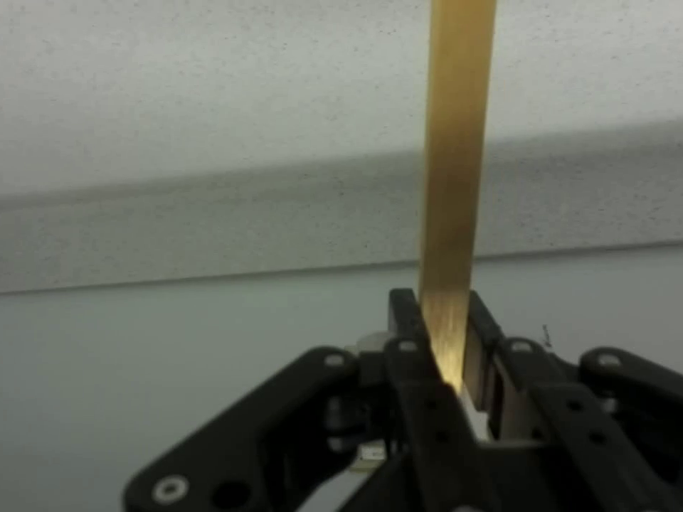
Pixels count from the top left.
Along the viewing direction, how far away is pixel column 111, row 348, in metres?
0.584 m

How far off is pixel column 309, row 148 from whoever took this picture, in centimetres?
49.6 cm

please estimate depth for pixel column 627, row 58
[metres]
0.386 m

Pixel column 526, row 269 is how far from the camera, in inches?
20.3 in

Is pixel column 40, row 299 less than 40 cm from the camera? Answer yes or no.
no

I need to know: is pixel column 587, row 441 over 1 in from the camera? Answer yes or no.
yes

